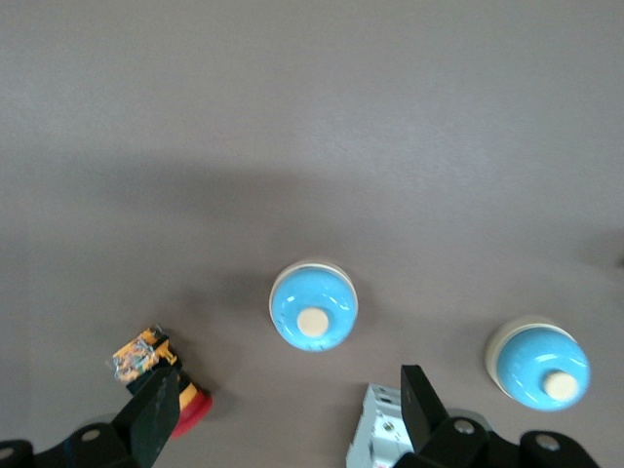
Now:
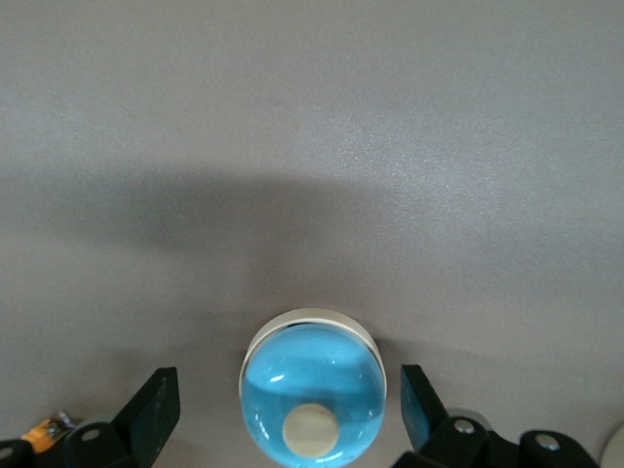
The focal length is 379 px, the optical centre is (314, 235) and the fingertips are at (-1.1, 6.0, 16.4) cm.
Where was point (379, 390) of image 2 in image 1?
[353, 303]
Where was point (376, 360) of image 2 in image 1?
[352, 289]
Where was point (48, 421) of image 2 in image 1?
[149, 329]
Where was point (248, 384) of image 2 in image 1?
[276, 300]
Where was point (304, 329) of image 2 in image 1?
[308, 269]
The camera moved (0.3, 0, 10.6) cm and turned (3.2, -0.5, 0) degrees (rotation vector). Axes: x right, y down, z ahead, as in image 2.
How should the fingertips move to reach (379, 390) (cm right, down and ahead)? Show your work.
Match in image 1: (353, 303)
Lens distortion: small
Without the rotation = (353, 303) rotated by (-3.2, 0.5, 0) degrees = (357, 325)
Disparity in y = 325 − 390 = -65 px
Pixels from centre = 325 − 235 = 90 px
Depth = (focal length × move down − pixels from centre × move ahead) / disparity = (379 × 0 − 90 × 10.6) / (-65) = (0 − 954) / (-65) = -954 / (-65) = 14.7 cm
Right of the camera = (x − centre x) × depth / focal length = (379 − 314) × 14.7 / 379 = 2.5 cm
Down from the camera = (y − centre y) × depth / focal length = (390 − 235) × 14.7 / 379 = 6.0 cm
Offset = (right, down, depth) − fingertips = (2.5, 6.0, 14.7) − (-1.1, 6.0, 16.4) = (3.6, 0.0, -1.7) cm
Between the fingers? maybe
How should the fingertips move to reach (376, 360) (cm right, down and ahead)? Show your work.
Match in image 1: (352, 289)
Lens distortion: small
Without the rotation = (352, 289) rotated by (-3.2, 0.5, 0) degrees = (356, 311)
Disparity in y = 311 − 360 = -49 px
Pixels from centre = 311 − 235 = 76 px
Depth = (focal length × move down − pixels from centre × move ahead) / disparity = (379 × 0 − 76 × 10.6) / (-49) = (0 − 805.6) / (-49) = -805.6 / (-49) = 16.4 cm
Right of the camera = (x − centre x) × depth / focal length = (376 − 314) × 16.4 / 379 = 2.7 cm
Down from the camera = (y − centre y) × depth / focal length = (360 − 235) × 16.4 / 379 = 5.4 cm
Offset = (right, down, depth) − fingertips = (2.7, 5.4, 16.4) − (-1.1, 6.0, 16.4) = (3.8, -0.6, 0.0) cm
Between the fingers? maybe
